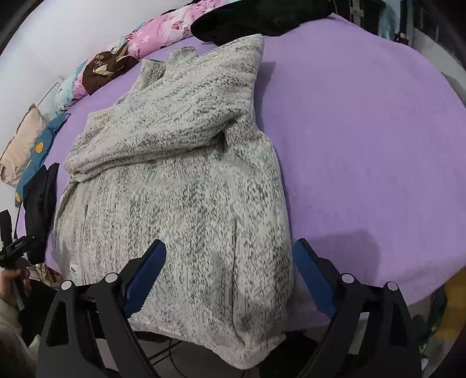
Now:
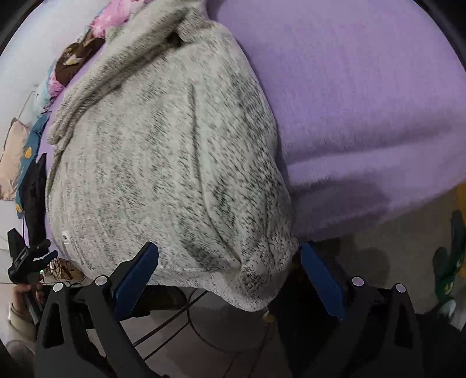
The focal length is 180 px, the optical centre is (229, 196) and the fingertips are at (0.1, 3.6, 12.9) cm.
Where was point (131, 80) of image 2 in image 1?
[168, 163]
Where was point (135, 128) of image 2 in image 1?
[175, 236]
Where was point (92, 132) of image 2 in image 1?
[121, 201]
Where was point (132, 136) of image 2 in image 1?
[172, 243]
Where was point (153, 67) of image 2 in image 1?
[194, 162]
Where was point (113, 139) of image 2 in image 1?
[149, 230]
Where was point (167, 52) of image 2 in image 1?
[210, 151]
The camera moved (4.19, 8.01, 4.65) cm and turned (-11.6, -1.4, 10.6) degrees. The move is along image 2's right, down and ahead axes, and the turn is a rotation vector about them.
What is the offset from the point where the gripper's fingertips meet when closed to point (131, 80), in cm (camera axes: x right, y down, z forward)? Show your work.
Match in image 1: (168, 163)
Lens distortion: too large to triangulate
Estimated depth ≈ 17.5 cm
Right of the camera ≈ -13.1 cm
Down from the camera ≈ -15.5 cm
Offset = (right, down, depth) - fingertips = (-13.1, -15.5, 17.5) - (0.1, 3.6, 12.9) = (-13.2, -19.1, 4.6) cm
If I closed now, would that point be between the fingertips? no
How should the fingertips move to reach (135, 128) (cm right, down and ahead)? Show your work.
Match in image 1: (175, 236)
Lens distortion: too large to triangulate
Estimated depth ≈ 14.9 cm
Right of the camera ≈ -9.2 cm
Down from the camera ≈ -6.6 cm
Offset = (right, down, depth) - fingertips = (-9.2, -6.6, 14.9) - (0.1, 3.6, 12.9) = (-9.3, -10.2, 2.0) cm
If I closed now, would that point be between the fingertips? no
